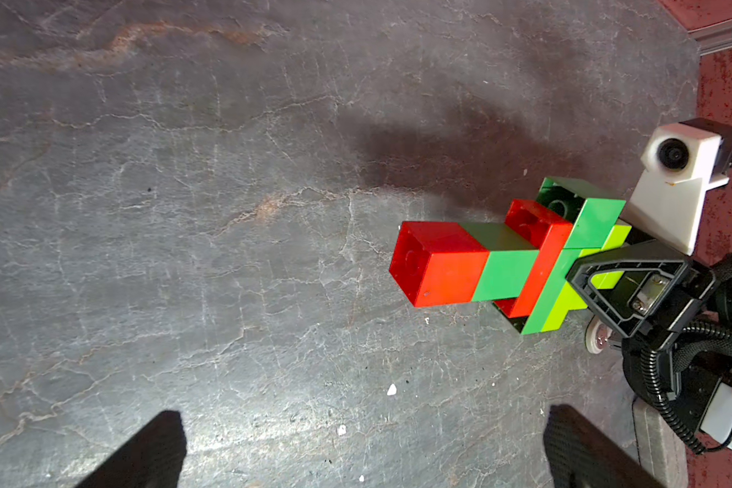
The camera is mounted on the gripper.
300 mm forward along the gripper axis — would that still leave it short of the green block located at (584, 203)? Reply YES or NO.
Answer:
NO
Is the green block located at (584, 203) left or right of the gripper, and by how much, in mm? Count left as positive.
Answer:
-126
